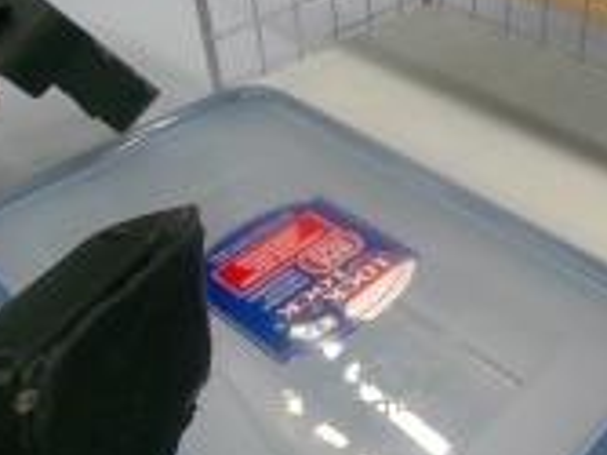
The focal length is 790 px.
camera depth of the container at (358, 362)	19.1 cm
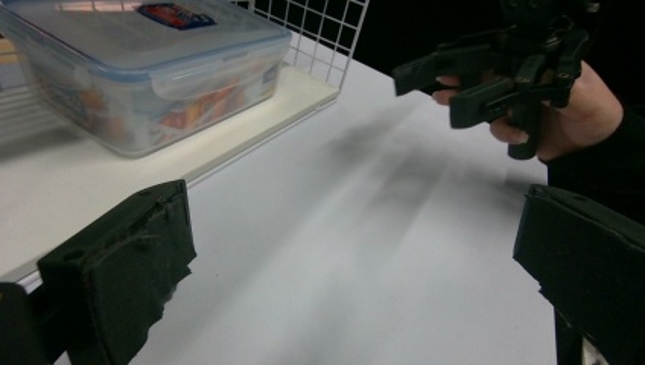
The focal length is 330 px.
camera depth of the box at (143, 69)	20.0 cm
